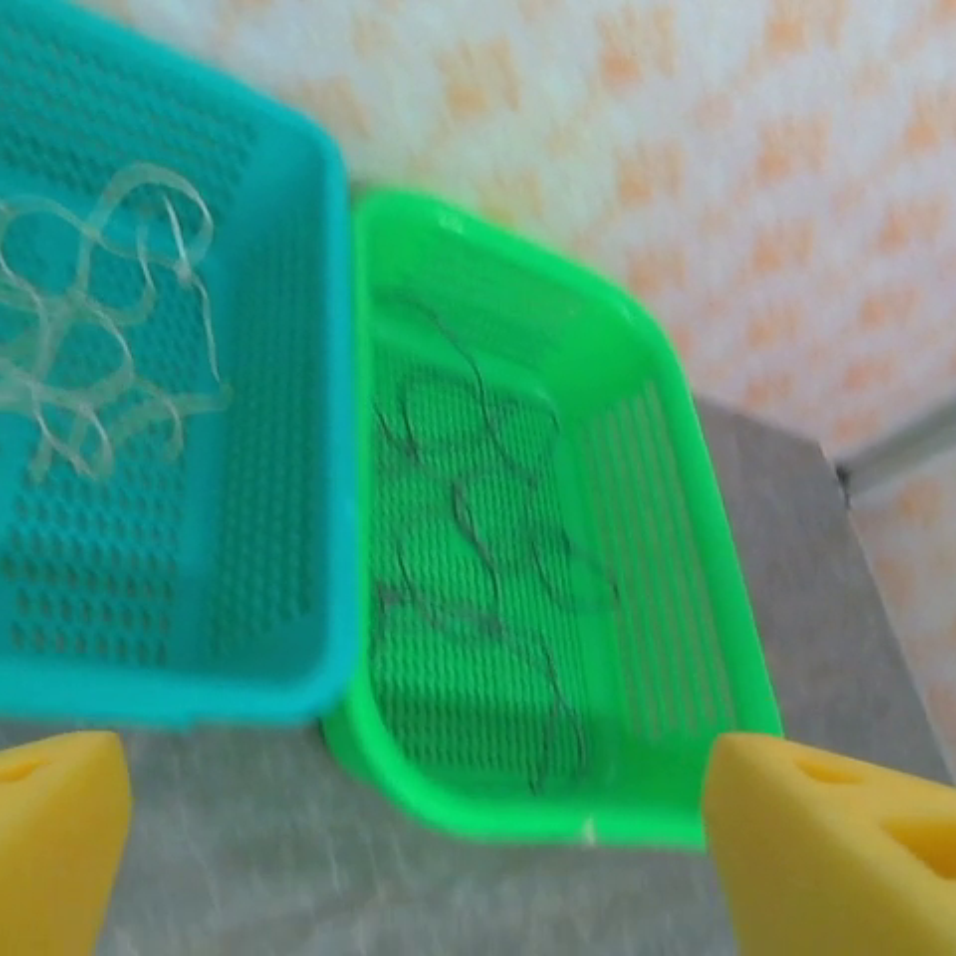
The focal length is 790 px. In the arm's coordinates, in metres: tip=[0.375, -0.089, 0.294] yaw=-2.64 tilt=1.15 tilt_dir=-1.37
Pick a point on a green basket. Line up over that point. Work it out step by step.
Green basket: pixel (562, 646)
Where the gripper would land: (16, 935)
Error right in the picture ≈ 0.277 m
Error up in the picture ≈ 0.170 m
Picture right, in the arm's axes = (cos(yaw), sin(yaw)) = (cos(-2.64), sin(-2.64)) = (-0.877, -0.481)
Picture up, in the arm's axes = (-sin(yaw), cos(yaw)) = (0.481, -0.877)
Move = error right * picture right + error up * picture up = 0.277 * (-0.877, -0.481) + 0.170 * (0.481, -0.877) = (-0.161, -0.282) m
Target = tip + move = (0.375, -0.089) + (-0.161, -0.282) = (0.214, -0.371) m
Distance to move = sqrt((-0.161)^2 + (-0.282)^2) = 0.325 m
Already lined up (within 0.02 m)? 0.325 >= 0.02, so no
